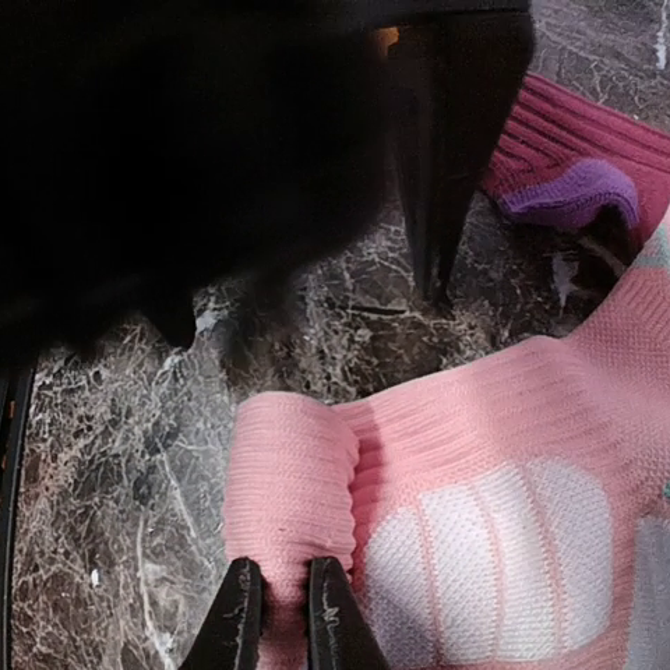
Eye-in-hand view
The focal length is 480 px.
- What is the separation between the fingertips and the sock @ (526, 508)? Use a full sentence.
- Right now, the sock @ (526, 508) is 5.3 cm from the gripper tips.
